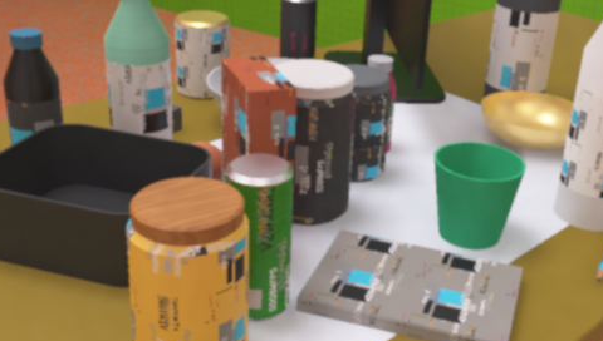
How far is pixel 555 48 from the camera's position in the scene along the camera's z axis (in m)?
1.43

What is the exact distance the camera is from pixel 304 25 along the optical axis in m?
1.14

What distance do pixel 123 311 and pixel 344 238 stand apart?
21.5 centimetres

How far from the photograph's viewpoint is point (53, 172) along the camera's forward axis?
0.85m

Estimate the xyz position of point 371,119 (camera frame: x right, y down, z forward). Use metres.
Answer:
(0.077, -0.056, 0.860)

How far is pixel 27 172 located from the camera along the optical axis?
0.81 metres

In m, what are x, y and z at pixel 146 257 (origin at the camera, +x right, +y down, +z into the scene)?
(-0.104, 0.059, 0.545)

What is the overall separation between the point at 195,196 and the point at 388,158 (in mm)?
431

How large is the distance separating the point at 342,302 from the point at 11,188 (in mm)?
352

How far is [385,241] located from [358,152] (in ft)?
0.49

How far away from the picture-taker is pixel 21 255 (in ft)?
2.37

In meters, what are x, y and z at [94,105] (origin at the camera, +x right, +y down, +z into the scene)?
(-0.274, -0.087, 1.078)

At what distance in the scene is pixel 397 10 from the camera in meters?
1.07

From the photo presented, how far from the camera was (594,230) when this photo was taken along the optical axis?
2.668 feet

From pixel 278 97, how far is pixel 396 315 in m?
0.21

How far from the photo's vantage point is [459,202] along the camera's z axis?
747 mm

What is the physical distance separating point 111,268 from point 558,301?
1.306 ft

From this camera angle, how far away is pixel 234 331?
0.58m
